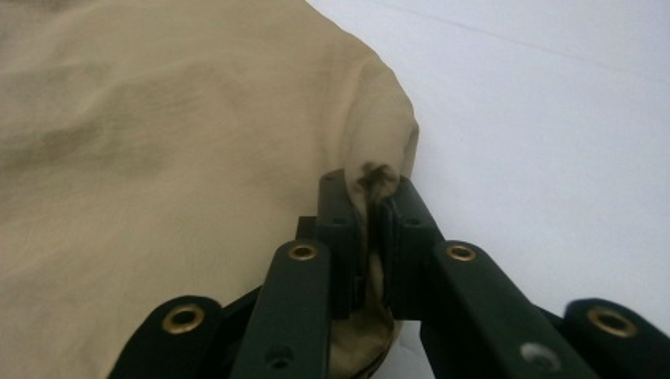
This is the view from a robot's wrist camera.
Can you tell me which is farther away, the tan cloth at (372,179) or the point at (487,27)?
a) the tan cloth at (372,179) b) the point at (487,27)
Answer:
b) the point at (487,27)
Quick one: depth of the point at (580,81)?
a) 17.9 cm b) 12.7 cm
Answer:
a) 17.9 cm
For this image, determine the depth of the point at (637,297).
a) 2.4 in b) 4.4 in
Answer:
b) 4.4 in
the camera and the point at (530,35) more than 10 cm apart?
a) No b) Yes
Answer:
b) Yes
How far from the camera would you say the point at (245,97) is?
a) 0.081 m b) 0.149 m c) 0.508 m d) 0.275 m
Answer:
b) 0.149 m
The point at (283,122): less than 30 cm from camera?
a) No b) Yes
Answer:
b) Yes
